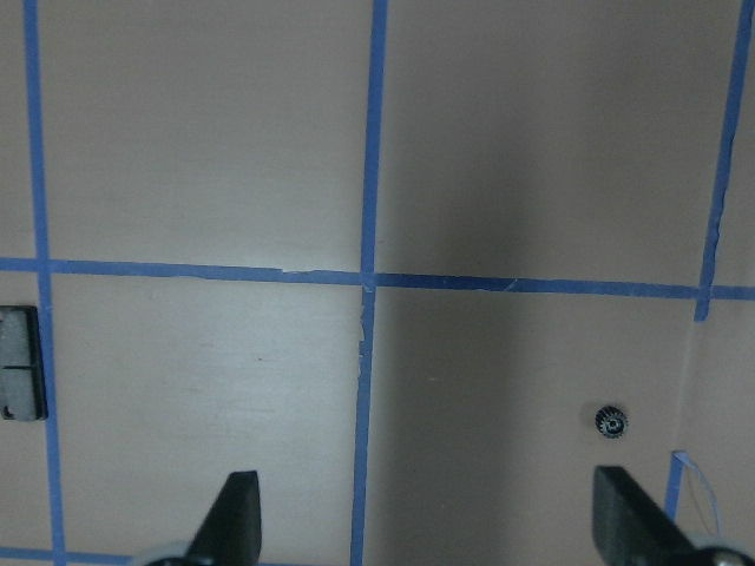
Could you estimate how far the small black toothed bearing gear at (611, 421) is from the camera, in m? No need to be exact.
~0.39 metres
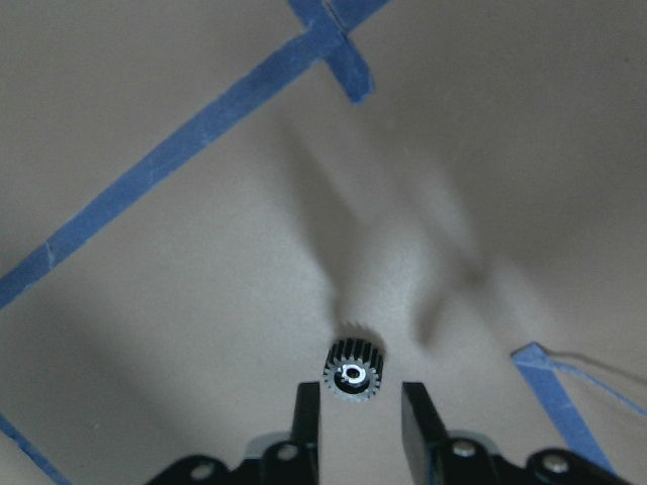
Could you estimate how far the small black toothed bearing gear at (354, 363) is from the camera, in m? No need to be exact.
~0.17 metres
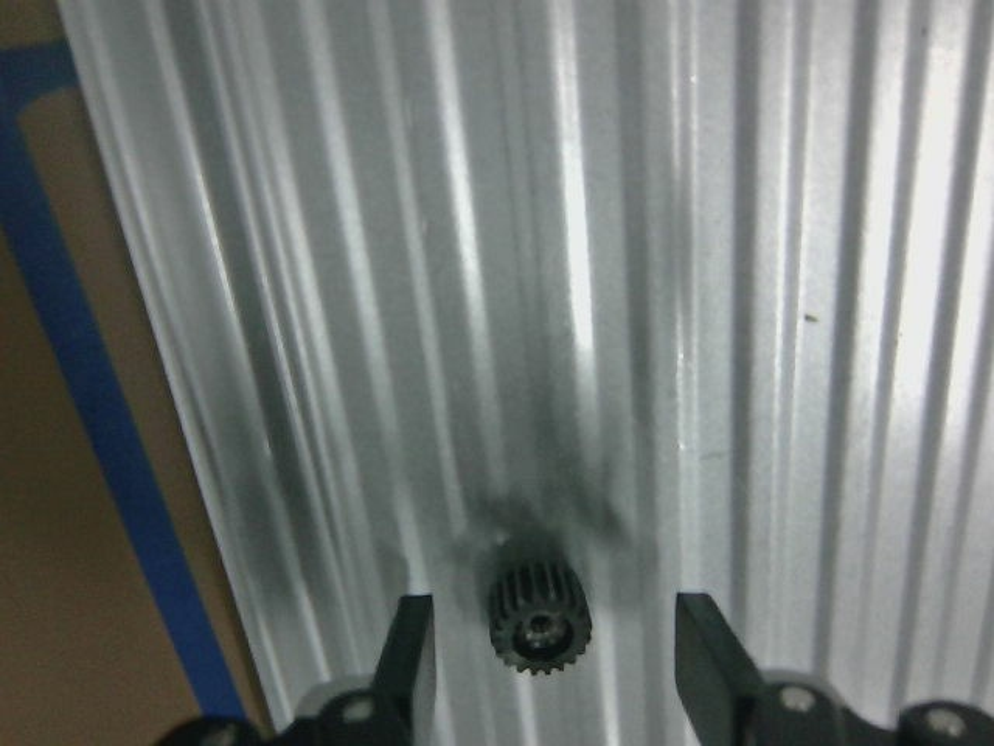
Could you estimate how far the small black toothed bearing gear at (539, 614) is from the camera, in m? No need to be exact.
~0.15 metres
